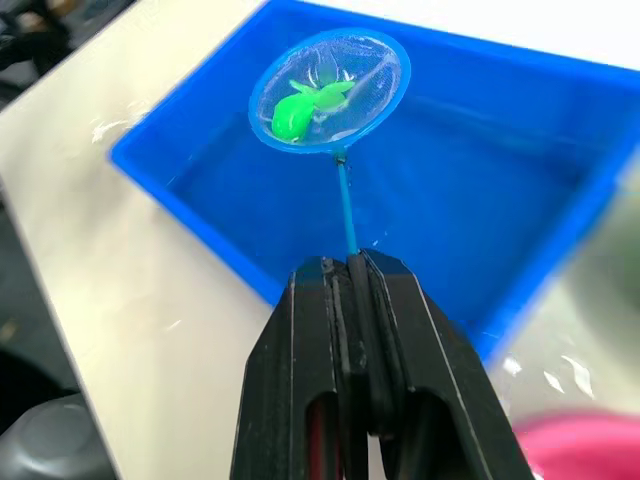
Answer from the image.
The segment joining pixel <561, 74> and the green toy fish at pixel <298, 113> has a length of 5.6 inches.
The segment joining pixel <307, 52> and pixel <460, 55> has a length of 4.0 inches.
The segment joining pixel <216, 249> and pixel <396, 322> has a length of 6.7 inches.
